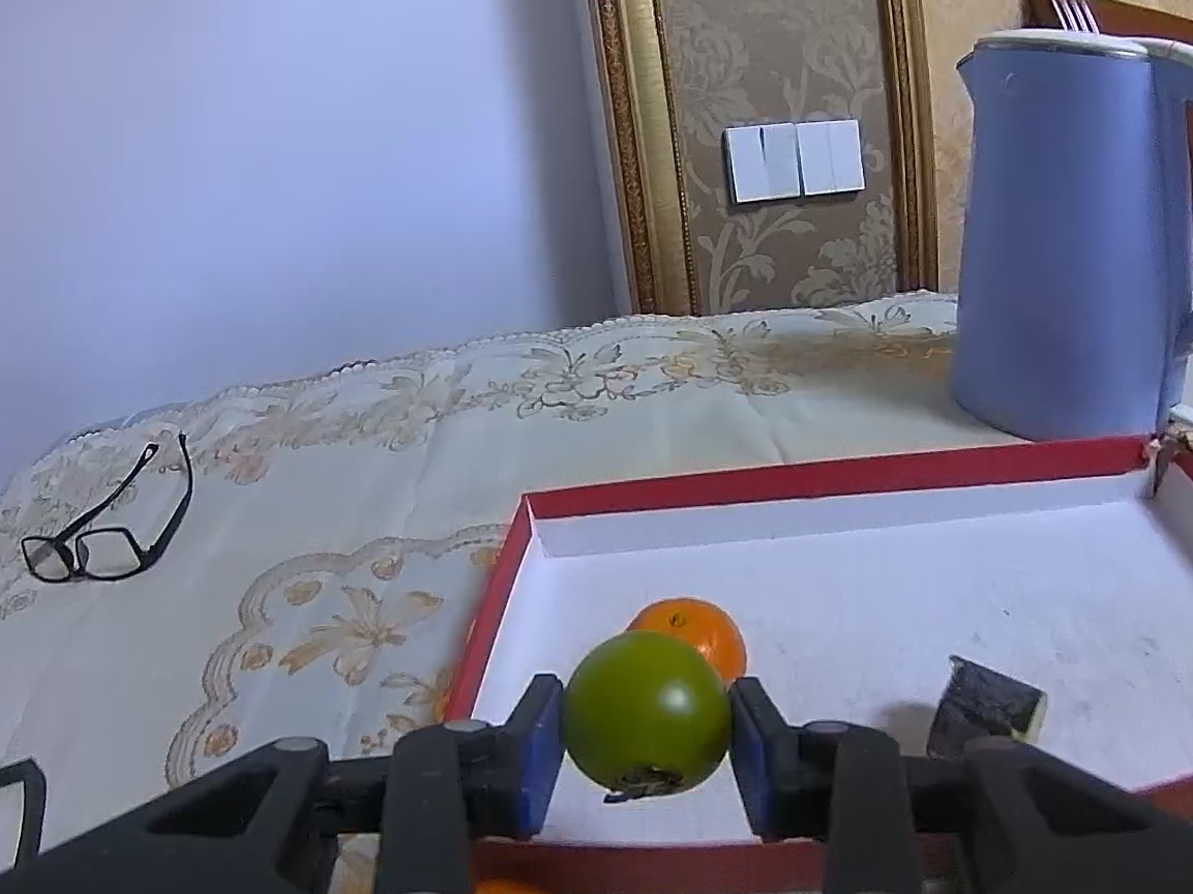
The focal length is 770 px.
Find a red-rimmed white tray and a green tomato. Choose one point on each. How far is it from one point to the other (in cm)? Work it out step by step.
Red-rimmed white tray: at (1191, 664), depth ≈ 24.0 cm
Green tomato: at (646, 707), depth ≈ 12.7 cm
Difference in the image plane ≈ 21.2 cm
Depth difference = 24.0 - 12.7 = 11.3 cm
Total distance = sqrt(difference in the image plane^2 + depth difference^2) = sqrt(21.2^2 + 11.3^2) = 24.0 cm
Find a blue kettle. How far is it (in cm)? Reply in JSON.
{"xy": [1082, 333], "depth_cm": 36.2}
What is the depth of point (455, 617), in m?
0.329
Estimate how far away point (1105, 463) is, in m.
0.326
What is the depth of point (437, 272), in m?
0.892
